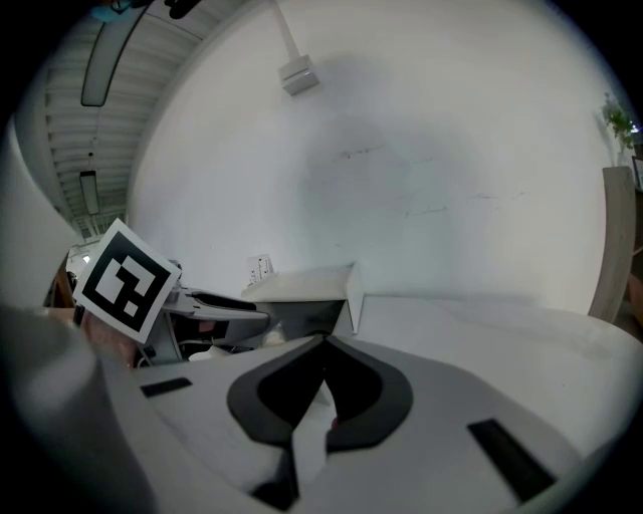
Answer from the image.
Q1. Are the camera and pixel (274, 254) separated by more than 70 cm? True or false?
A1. False.

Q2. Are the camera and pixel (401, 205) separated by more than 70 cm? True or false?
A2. False.

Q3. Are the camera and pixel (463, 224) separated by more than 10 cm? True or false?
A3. True.

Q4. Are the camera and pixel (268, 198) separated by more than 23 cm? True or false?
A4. True.

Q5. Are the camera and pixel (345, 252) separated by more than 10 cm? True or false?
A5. True.

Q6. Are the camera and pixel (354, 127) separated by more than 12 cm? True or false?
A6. True.

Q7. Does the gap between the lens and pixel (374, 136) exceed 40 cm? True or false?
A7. False.

